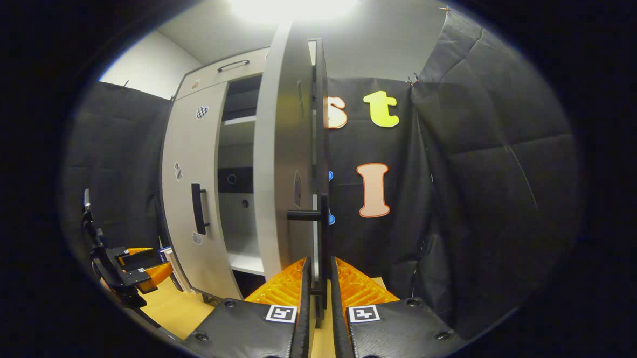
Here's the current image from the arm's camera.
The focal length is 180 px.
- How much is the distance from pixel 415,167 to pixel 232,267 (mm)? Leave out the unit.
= 939
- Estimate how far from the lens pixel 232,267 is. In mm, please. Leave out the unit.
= 380
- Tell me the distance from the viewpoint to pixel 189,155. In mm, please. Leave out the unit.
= 362
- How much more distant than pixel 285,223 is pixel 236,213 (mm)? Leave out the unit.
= 551
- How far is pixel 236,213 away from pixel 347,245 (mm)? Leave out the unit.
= 595
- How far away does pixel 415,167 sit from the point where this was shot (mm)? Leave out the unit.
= 821
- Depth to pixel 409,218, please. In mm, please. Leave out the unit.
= 809
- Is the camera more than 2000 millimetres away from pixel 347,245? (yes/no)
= no
